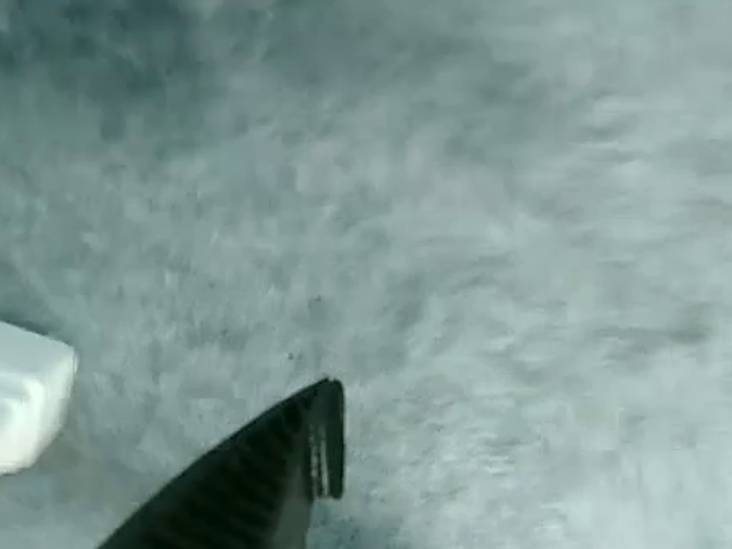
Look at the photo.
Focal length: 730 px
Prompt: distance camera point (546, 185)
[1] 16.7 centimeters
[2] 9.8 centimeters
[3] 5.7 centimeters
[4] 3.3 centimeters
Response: [1]

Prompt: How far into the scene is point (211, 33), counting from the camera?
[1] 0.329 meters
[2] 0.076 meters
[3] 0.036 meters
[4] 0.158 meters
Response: [4]

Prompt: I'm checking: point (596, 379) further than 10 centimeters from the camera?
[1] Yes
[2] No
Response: [1]

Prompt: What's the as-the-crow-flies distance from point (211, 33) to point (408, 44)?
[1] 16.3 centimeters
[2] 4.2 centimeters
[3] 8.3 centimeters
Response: [2]

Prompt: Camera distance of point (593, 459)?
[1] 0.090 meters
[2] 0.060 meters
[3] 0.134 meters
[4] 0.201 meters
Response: [4]

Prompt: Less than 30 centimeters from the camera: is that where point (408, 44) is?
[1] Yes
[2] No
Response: [1]

